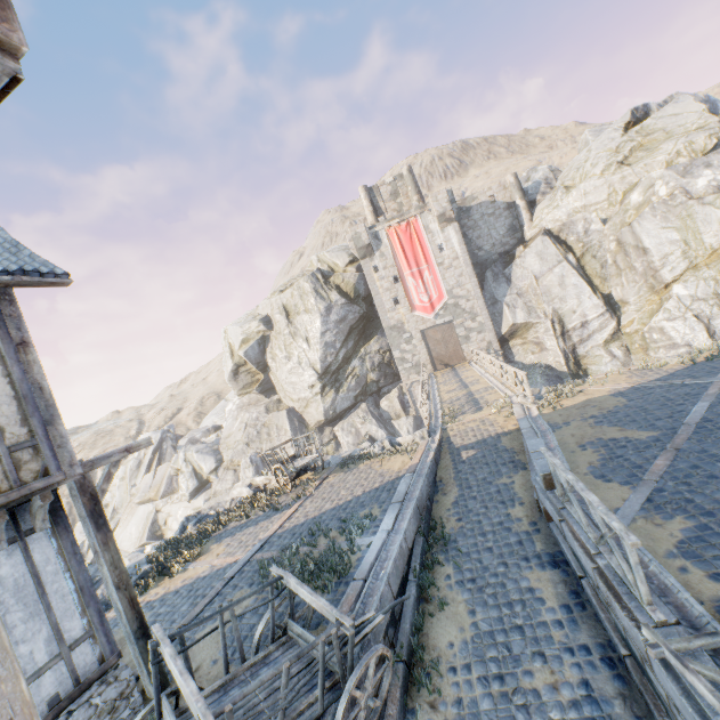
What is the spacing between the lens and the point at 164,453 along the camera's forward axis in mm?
39923

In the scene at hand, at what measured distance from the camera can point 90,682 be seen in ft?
17.8

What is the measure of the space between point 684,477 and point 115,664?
1036cm

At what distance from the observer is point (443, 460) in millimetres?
13049

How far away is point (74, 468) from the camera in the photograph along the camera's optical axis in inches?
220

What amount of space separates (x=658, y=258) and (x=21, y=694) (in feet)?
102

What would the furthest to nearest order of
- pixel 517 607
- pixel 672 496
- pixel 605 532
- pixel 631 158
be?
1. pixel 631 158
2. pixel 517 607
3. pixel 672 496
4. pixel 605 532

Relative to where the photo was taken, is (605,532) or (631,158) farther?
(631,158)

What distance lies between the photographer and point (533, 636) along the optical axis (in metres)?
6.56

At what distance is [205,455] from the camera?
36.4m

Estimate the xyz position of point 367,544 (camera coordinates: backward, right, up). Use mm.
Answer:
(-8367, 179, -4229)

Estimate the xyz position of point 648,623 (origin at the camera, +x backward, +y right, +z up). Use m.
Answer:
(-4.34, 3.44, -3.14)

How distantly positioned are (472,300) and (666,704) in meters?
29.5

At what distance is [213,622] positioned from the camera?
7.65m

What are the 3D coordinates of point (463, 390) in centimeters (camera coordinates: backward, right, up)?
(-2090, 594, -176)

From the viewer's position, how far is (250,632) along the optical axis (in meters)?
6.93

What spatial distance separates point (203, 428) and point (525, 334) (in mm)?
34840

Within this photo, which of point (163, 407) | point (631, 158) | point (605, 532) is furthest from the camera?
point (163, 407)

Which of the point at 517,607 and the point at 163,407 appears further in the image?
the point at 163,407

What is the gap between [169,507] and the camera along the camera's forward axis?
114 ft

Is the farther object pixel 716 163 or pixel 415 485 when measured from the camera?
pixel 716 163

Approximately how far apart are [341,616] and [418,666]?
360 cm

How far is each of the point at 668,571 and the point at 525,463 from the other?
20.1 feet
